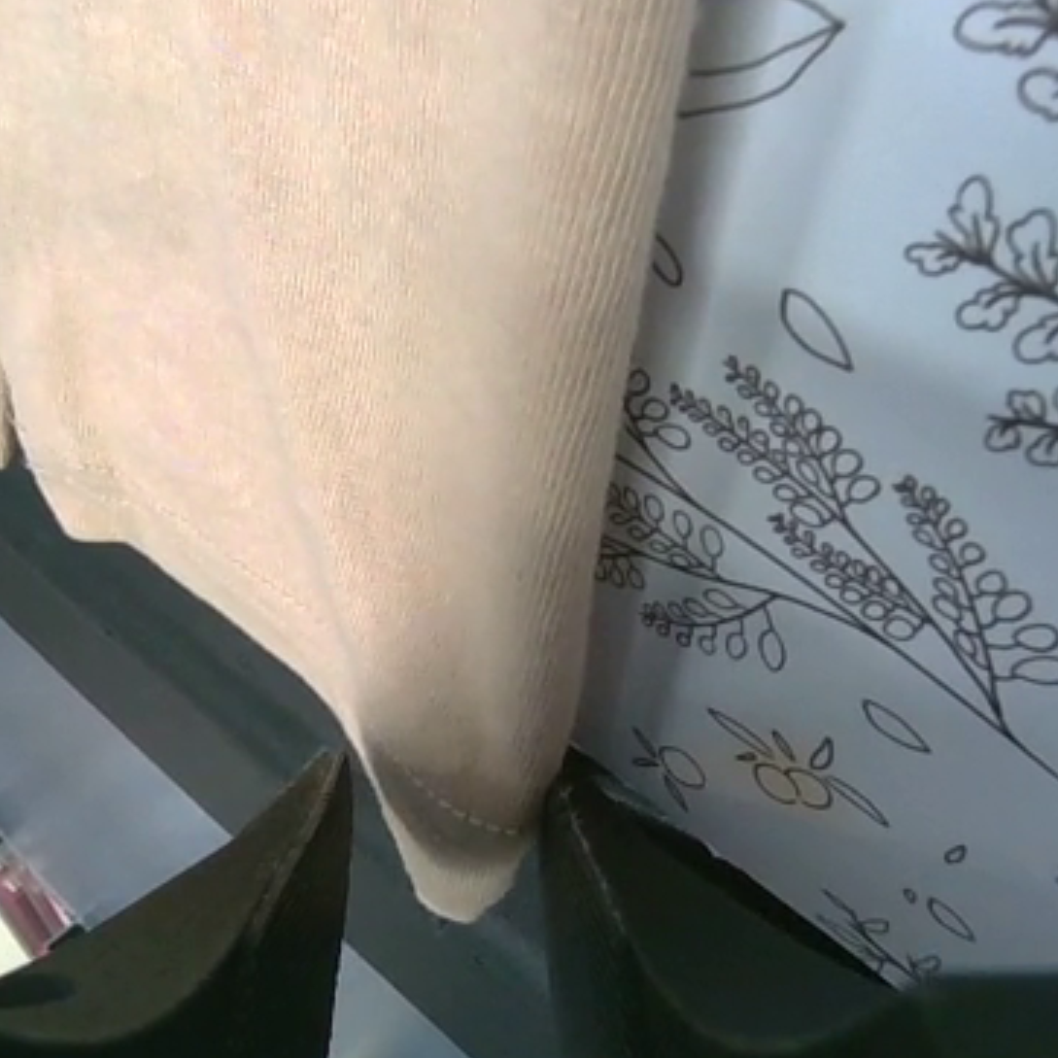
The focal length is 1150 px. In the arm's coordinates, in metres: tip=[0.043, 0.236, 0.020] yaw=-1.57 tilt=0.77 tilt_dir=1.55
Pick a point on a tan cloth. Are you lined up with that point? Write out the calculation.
Tan cloth: pixel (249, 211)
Where the gripper would land, going straight down: (442, 772)
Error right in the picture ≈ -0.026 m
Error up in the picture ≈ 0.069 m
Picture right, in the arm's axes = (cos(yaw), sin(yaw)) = (cos(-1.57), sin(-1.57)) = (0.001, -1.000)
Picture up, in the arm's axes = (-sin(yaw), cos(yaw)) = (1.000, 0.001)
Move = error right × picture right + error up × picture up = -0.026 × (0.001, -1.000) + 0.069 × (1.000, 0.001) = (0.069, 0.026) m
Goal = tip + move = (0.043, 0.236) + (0.069, 0.026) = (0.112, 0.262) m
Length of the move = √(0.069² + 0.026²) = 0.074 m
Lined up (within 0.02 m)? 0.074 ≥ 0.02, so no
